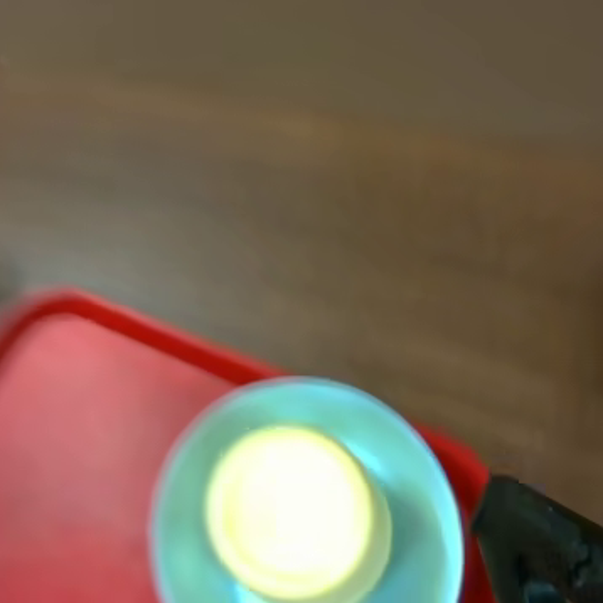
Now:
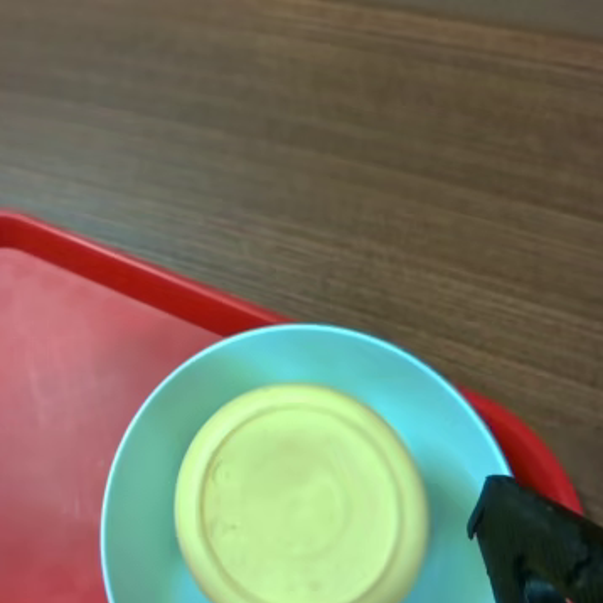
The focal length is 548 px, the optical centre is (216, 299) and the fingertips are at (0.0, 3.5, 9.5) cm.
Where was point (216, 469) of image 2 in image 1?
[233, 483]
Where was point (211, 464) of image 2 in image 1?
[230, 479]
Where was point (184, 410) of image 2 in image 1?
[211, 444]
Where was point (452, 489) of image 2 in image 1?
[411, 508]
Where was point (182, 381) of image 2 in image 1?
[209, 422]
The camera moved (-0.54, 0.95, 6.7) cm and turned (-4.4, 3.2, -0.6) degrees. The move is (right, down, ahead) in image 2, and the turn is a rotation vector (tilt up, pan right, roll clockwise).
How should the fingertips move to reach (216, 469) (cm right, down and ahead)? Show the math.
In image 1: (233, 483)
Lens distortion: small
With the camera's turn undone = (233, 483) rotated by (4.4, -3.2, 0.6) degrees = (201, 437)
Shift in y = 437 − 469 = -32 px
Pixels from centre = 437 − 299 = 138 px
Depth = (focal length × move down − pixels from centre × move ahead) / shift = (548 × 0.95 − 138 × 6.7) / (-32) = (520.6 − 924.6) / (-32) = -404 / (-32) = 12.6 cm
Right of the camera = (x − centre x) × depth / focal length = (216 − 216) × 12.6 / 548 = 0.0 cm
Down from the camera = (y − centre y) × depth / focal length = (469 − 299) × 12.6 / 548 = 3.9 cm
Offset = (right, down, depth) − fingertips = (0.0, 3.9, 12.6) − (0.0, 3.5, 9.5) = (0.0, 0.4, 3.1) cm
Between the fingers? no
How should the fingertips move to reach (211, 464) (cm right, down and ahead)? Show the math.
In image 1: (230, 479)
Lens distortion: small
With the camera's turn undone = (230, 479) rotated by (4.4, -3.2, 0.6) degrees = (198, 433)
Shift in y = 433 − 464 = -31 px
Pixels from centre = 433 − 299 = 134 px
Depth = (focal length × move down − pixels from centre × move ahead) / shift = (548 × 0.95 − 134 × 6.7) / (-31) = (520.6 − 897.8) / (-31) = -377.2 / (-31) = 12.2 cm
Right of the camera = (x − centre x) × depth / focal length = (211 − 216) × 12.2 / 548 = -0.1 cm
Down from the camera = (y − centre y) × depth / focal length = (464 − 299) × 12.2 / 548 = 3.7 cm
Offset = (right, down, depth) − fingertips = (-0.1, 3.7, 12.2) − (0.0, 3.5, 9.5) = (-0.1, 0.2, 2.7) cm
Between the fingers? no
